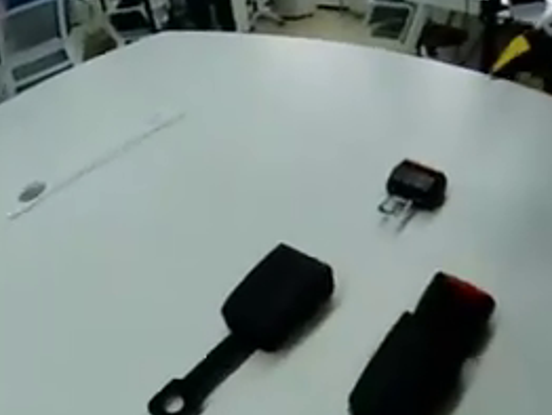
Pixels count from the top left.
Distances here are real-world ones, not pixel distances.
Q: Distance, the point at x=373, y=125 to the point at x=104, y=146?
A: 363 millimeters
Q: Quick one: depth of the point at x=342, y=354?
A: 283 millimeters
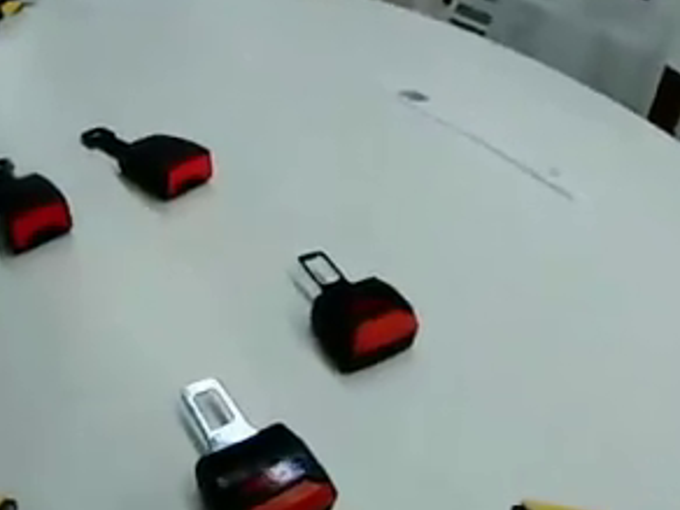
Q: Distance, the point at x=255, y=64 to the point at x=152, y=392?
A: 546 millimeters
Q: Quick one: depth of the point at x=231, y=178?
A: 406 millimeters
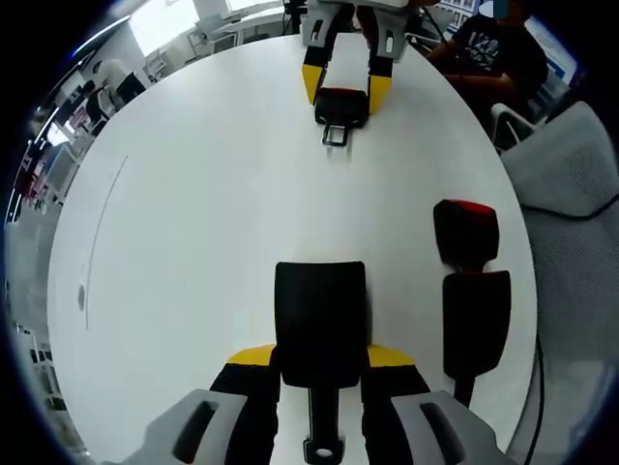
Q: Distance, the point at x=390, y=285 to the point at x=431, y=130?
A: 177 millimeters
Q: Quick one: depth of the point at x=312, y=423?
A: 96 millimeters
